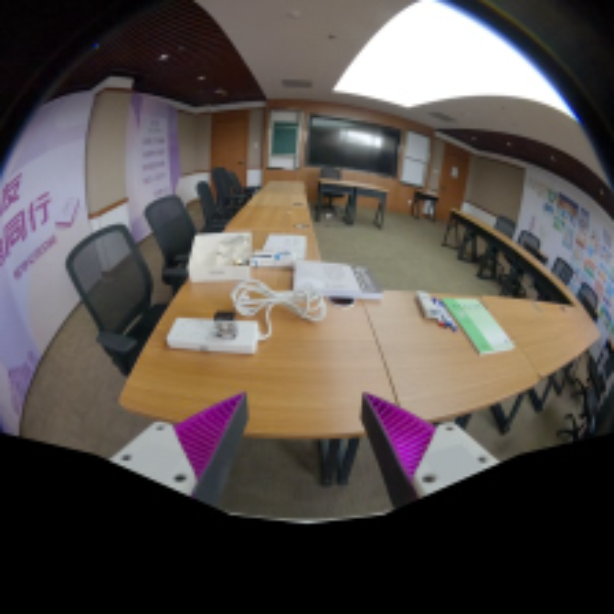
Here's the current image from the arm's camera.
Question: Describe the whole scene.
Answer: This is a meeting room with wooden tables arranged around an open carpeted area and black chairs along the sides. The nearest table holds a power strip with a coiled white cable, an open white box, some books or papers and a few small items. A large dark screen is on the far wall, and printed panels cover parts of the side walls.

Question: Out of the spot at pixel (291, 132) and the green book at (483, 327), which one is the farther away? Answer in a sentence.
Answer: Of the two, the spot at pixel (291, 132) and the green book at (483, 327), the farther is the spot at pixel (291, 132).

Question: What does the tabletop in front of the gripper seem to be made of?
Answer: Wood or wood laminate

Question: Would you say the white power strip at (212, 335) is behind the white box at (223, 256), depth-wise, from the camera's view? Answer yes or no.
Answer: No.

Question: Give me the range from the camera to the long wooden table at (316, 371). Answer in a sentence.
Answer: The distance from the camera to the long wooden table at (316, 371) comes out to 0.5 meters.

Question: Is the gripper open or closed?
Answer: The gripper is open, with a wide gap between its two fingers.

